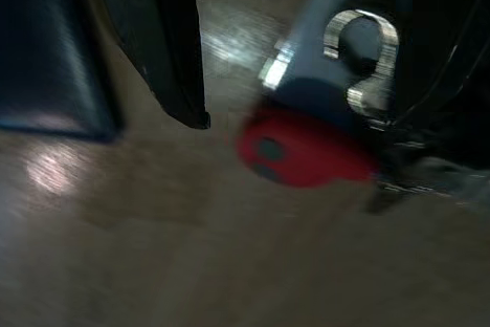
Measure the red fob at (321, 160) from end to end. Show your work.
Physical size ≈ 5.1 cm
Opposite edges: (243, 128), (367, 179)
Apparent size = √((367 − 243)² + (179 − 128)²) = 134 px
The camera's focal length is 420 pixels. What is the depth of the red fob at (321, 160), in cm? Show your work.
Distance = focal length × physical size / apparent size = 420 × 5.1 / 134 = 16.0 cm
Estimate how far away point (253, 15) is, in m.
0.136
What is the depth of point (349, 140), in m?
0.153
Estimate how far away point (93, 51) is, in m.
0.161
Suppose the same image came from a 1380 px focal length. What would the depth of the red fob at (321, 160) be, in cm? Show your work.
Distance = focal length × physical size / apparent size = 1380 × 5.1 / 134 = 52.5 cm
